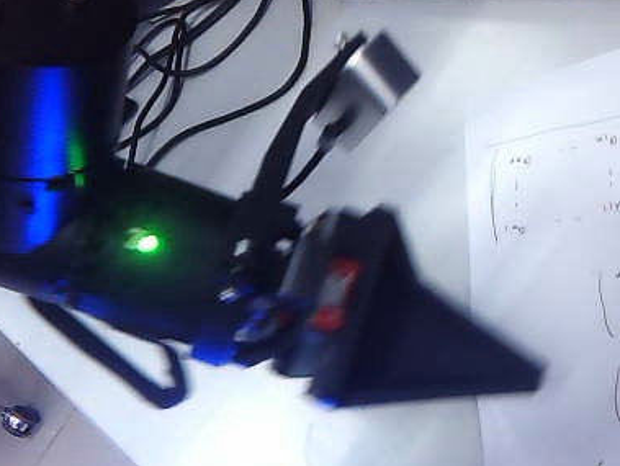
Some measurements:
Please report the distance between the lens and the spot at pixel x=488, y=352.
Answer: Approx. 24.3 cm
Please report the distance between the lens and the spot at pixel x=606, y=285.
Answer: Approx. 30.6 cm
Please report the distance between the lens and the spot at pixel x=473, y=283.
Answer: Approx. 34.1 cm
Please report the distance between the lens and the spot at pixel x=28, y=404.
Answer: Approx. 173.0 cm
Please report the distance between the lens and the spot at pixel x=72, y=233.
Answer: Approx. 24.3 cm
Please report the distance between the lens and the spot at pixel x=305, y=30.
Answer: Approx. 49.8 cm
